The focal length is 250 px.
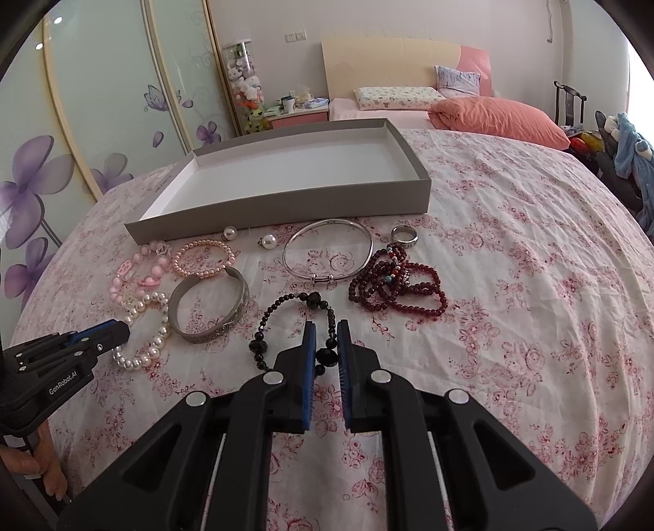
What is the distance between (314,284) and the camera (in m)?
0.175

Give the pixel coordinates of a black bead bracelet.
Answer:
[266,323]

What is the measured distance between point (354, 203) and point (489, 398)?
0.570ft

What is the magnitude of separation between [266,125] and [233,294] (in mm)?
2052

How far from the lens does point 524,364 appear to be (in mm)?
108

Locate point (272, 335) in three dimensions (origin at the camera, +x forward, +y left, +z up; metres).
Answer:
(0.151, 0.033, -0.044)

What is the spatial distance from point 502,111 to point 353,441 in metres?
1.326

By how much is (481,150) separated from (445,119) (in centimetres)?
106.9

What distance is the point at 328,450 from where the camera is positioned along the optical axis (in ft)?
0.328

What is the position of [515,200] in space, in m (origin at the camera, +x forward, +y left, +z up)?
(0.212, -0.206, 0.070)

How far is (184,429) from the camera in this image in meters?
0.047

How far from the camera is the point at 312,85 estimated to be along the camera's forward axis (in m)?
1.752

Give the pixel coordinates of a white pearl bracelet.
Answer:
[143,360]

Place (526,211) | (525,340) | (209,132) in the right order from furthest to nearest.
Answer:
1. (209,132)
2. (526,211)
3. (525,340)

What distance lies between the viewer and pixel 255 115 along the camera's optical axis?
175.5 cm

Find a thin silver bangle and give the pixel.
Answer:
(327, 253)

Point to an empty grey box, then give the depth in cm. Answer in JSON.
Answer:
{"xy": [286, 204], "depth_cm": 20.7}

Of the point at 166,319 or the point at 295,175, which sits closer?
the point at 166,319

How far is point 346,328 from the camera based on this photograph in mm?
111

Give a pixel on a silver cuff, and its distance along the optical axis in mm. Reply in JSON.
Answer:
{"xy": [229, 323], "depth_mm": 157}

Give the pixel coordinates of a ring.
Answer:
(405, 235)

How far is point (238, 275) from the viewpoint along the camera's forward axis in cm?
17.8

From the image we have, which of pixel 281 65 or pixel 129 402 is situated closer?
pixel 129 402
